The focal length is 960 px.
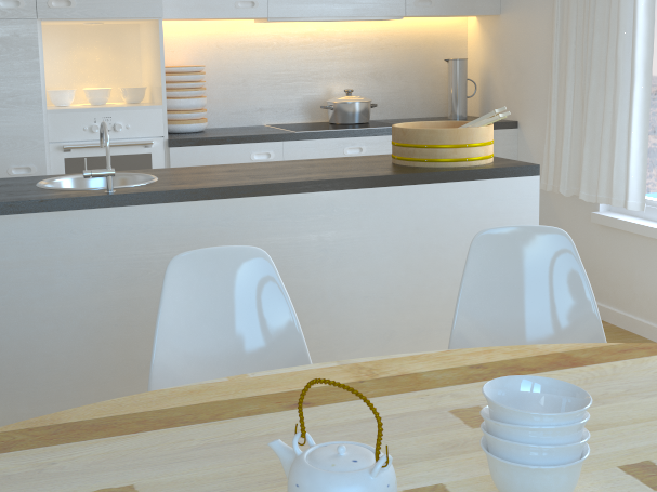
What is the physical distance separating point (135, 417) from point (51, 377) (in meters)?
1.33

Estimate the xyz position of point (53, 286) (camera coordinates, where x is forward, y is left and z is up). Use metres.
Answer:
(2.90, 0.84, -0.12)

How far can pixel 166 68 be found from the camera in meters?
5.02

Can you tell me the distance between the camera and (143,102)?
507cm

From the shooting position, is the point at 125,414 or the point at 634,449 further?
the point at 125,414

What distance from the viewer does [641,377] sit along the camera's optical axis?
1.89 m

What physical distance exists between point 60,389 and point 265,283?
963 mm

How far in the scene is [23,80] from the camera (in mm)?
4446

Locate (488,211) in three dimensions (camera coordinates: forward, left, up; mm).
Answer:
(3390, -563, 123)

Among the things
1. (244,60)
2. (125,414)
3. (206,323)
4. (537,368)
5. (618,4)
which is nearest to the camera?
(125,414)

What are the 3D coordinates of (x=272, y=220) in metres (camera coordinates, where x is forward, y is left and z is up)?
(3.11, 0.18, 0.09)

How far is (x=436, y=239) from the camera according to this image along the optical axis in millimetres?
3338

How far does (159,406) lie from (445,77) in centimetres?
443

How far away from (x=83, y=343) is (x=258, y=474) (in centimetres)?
161

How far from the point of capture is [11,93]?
14.6 ft

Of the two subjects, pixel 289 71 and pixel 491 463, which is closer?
pixel 491 463

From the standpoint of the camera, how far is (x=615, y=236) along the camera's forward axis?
472 cm

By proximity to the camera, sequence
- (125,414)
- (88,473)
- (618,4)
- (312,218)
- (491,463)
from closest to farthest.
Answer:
(491,463) → (88,473) → (125,414) → (312,218) → (618,4)

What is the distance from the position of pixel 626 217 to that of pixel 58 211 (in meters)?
2.85

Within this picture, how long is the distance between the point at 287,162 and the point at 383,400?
1.97 meters

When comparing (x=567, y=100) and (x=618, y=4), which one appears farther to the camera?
(x=567, y=100)

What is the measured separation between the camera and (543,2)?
5089mm

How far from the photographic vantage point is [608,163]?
4.54 m
